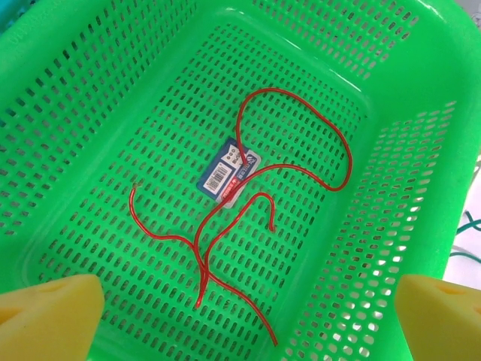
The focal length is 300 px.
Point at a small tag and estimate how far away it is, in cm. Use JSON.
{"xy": [226, 171], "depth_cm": 24.8}
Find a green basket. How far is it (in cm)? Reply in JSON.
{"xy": [122, 92], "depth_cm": 22.8}
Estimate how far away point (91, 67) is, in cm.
18.7
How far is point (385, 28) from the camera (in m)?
0.248
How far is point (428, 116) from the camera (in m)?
0.233
